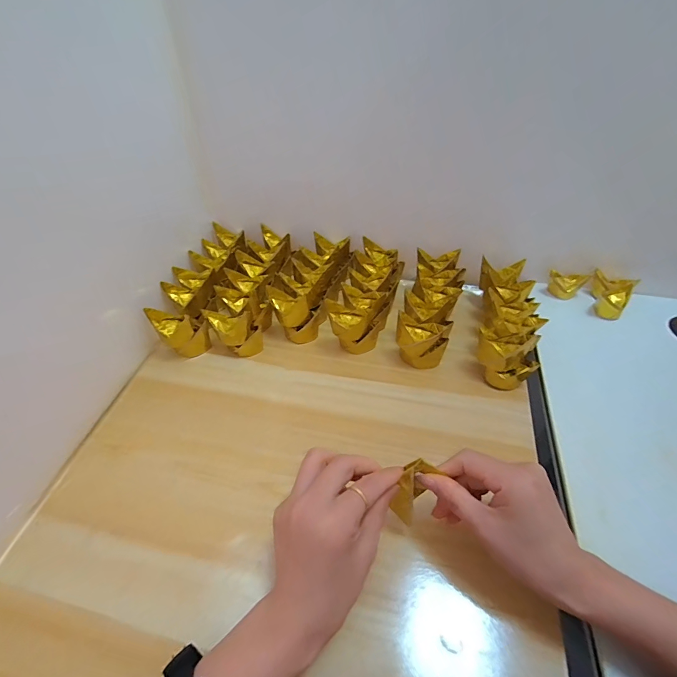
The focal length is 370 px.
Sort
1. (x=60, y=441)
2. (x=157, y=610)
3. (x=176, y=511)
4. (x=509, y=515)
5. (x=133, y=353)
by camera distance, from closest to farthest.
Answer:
(x=509, y=515) → (x=157, y=610) → (x=176, y=511) → (x=60, y=441) → (x=133, y=353)

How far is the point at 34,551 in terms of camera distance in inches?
12.50

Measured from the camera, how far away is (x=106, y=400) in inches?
16.46

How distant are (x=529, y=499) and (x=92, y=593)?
33.6cm

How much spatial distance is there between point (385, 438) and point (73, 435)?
32.1 centimetres

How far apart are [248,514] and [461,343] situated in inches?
12.29

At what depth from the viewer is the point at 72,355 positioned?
1.341 ft

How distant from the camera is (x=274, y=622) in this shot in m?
0.237

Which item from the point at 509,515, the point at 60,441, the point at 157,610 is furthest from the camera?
the point at 60,441

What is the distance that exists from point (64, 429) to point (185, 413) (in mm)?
116

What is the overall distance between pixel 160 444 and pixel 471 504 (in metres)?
0.301

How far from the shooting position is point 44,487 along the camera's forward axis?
1.151 feet

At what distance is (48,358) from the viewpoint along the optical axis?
0.392 meters

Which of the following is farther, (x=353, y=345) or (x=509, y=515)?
(x=353, y=345)

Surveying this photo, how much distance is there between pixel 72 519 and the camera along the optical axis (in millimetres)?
334

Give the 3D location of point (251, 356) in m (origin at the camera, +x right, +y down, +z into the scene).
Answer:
(-0.107, 0.023, 0.459)

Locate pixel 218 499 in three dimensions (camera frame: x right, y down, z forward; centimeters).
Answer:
(-11.1, 14.8, 34.4)

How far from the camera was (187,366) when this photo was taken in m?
0.460

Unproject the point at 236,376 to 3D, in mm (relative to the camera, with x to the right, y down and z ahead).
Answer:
(-120, 45, 440)

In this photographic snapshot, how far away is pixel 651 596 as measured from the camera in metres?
0.242

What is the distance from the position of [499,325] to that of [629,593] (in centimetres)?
25.2

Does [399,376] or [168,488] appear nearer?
[168,488]

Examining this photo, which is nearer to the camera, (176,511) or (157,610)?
(157,610)
